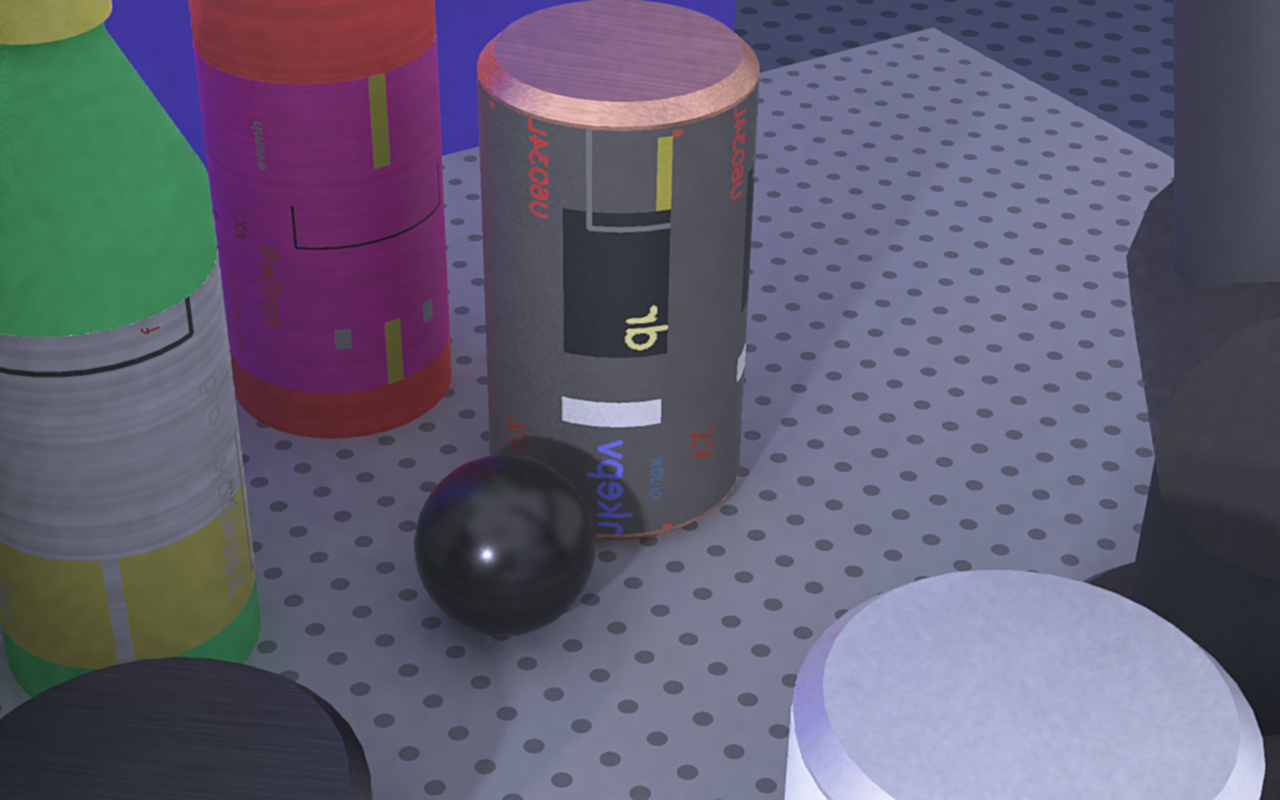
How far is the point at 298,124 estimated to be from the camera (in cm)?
49.1

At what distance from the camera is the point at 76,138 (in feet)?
1.26

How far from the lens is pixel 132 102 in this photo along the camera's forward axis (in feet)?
1.29

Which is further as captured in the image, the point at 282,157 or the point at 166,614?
the point at 282,157

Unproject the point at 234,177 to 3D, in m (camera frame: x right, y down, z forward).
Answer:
(-0.103, -0.056, 0.507)

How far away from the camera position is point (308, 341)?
526 mm

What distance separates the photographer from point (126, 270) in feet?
1.29

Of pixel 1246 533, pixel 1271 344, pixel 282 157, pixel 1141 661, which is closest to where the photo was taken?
pixel 1141 661

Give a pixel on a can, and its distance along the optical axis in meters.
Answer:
(619, 253), 0.457 meters

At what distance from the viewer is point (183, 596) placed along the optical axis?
440 millimetres

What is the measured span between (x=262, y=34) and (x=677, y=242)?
4.47 inches

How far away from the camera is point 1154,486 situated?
1.298ft

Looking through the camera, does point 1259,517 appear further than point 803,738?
Yes

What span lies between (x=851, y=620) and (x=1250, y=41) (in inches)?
4.65

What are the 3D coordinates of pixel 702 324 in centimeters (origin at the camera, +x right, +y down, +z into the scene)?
(1.5, -1.8, 47.6)

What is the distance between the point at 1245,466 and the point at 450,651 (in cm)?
19.8

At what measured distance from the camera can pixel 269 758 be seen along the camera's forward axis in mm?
392

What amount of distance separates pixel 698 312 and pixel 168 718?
0.510ft
